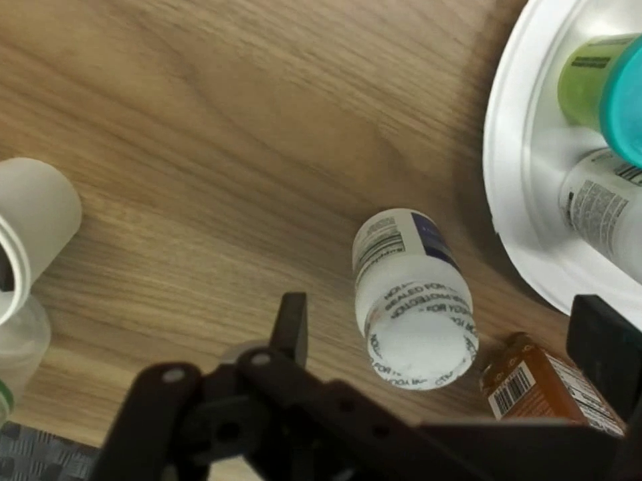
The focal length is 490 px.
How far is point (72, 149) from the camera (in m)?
0.223
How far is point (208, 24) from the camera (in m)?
0.204
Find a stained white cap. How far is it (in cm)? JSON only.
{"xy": [420, 326], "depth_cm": 16.8}
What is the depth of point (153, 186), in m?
0.230
